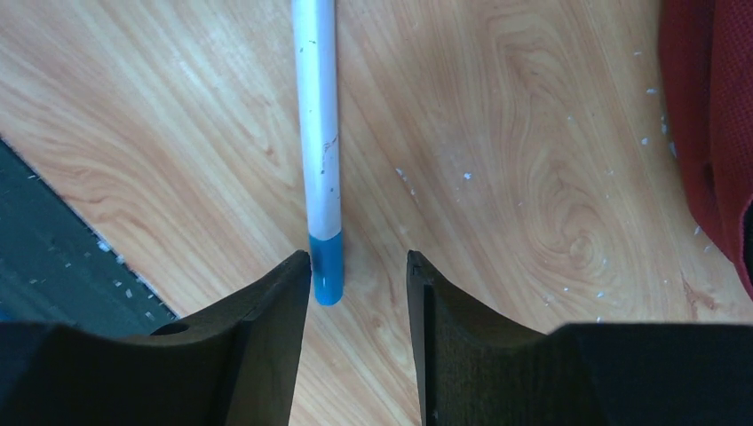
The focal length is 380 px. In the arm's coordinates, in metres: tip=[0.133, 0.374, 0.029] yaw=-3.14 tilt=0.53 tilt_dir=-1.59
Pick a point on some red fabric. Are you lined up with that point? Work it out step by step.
Red fabric: at (699, 102)
Spot straight below the gripper: (358, 251)
Gap right in the image ≈ 0.109 m
Gap up in the image ≈ 0.061 m
Image right, in the arm's axes = (cos(yaw), sin(yaw)) = (cos(-3.14), sin(-3.14)) = (-1.000, -0.002)
Image up, in the arm's axes = (-sin(yaw), cos(yaw)) = (0.002, -1.000)
Move = gap right · image right + gap up · image up = 0.109 · (-1.000, -0.002) + 0.061 · (0.002, -1.000) = (-0.109, -0.061) m
Target = tip + move = (0.133, 0.374) + (-0.109, -0.061) = (0.024, 0.313) m
Distance to move = √((-0.109)² + (-0.061)²) = 0.125 m
Lined up (within 0.02 m)? 0.125 ≥ 0.02, so no
